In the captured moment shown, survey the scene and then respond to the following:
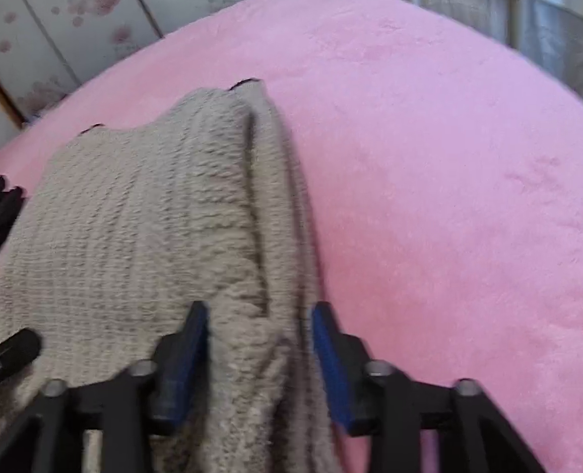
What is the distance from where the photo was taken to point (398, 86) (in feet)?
0.767

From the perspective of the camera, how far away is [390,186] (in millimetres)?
174

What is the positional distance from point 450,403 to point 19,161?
121.0 cm

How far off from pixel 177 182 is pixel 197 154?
2.1 cm

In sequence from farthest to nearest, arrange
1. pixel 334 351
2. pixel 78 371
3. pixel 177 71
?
pixel 177 71, pixel 78 371, pixel 334 351

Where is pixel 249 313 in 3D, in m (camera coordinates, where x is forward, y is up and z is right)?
(0.108, -0.028, -0.015)

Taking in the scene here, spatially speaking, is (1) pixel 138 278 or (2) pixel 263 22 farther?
(2) pixel 263 22

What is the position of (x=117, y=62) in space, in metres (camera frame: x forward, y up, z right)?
(1.562, 1.161, -1.125)

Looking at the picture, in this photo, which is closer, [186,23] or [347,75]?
[347,75]

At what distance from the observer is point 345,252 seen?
158 millimetres

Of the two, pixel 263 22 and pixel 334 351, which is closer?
pixel 334 351

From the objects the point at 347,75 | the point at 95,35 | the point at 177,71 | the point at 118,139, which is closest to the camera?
the point at 118,139

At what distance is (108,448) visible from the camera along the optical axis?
0.044m

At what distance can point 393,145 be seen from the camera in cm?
19.3

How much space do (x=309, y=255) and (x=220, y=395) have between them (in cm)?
7.9

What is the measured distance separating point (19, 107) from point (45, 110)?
18.87 inches

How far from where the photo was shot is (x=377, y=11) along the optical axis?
1.208 ft

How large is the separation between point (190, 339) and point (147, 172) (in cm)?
12.0

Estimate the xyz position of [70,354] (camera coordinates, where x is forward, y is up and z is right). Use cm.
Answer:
(11.7, -6.1, -10.8)

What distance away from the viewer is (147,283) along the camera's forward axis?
12.7 cm

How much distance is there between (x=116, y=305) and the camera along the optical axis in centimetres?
12.4

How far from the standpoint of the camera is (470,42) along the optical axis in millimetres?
259

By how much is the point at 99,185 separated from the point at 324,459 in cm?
20.4
